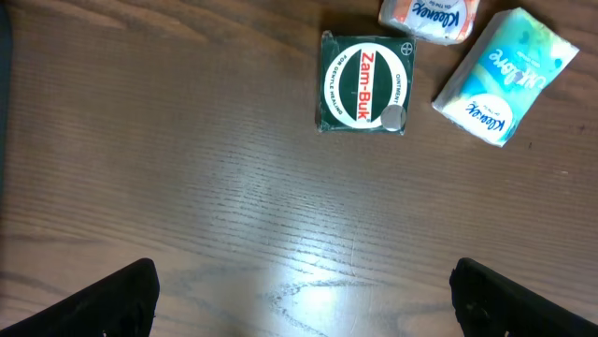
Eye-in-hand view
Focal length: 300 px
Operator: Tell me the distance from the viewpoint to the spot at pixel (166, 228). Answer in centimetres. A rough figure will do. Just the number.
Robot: 26
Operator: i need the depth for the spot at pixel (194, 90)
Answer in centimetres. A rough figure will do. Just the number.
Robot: 23
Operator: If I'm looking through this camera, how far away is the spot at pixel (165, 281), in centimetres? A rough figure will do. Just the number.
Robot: 28
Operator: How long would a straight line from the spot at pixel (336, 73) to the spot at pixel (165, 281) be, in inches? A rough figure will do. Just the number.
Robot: 9
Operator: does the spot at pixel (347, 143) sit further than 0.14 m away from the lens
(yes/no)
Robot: Yes.
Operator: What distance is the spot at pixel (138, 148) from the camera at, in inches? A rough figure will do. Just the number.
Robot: 10
